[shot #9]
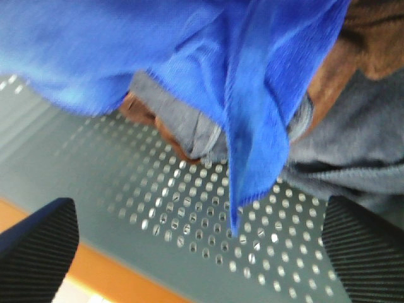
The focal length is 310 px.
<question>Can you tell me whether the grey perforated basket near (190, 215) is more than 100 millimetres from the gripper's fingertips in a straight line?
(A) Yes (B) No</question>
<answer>A</answer>
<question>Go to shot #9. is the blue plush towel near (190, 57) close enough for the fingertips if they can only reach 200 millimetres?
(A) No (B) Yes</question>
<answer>B</answer>
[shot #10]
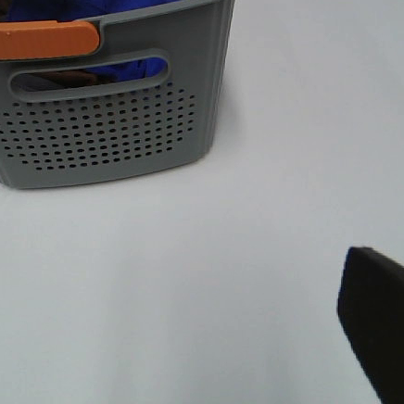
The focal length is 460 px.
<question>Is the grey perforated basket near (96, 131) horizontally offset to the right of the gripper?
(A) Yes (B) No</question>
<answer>B</answer>
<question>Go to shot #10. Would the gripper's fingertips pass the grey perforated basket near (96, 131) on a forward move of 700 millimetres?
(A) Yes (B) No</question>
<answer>A</answer>
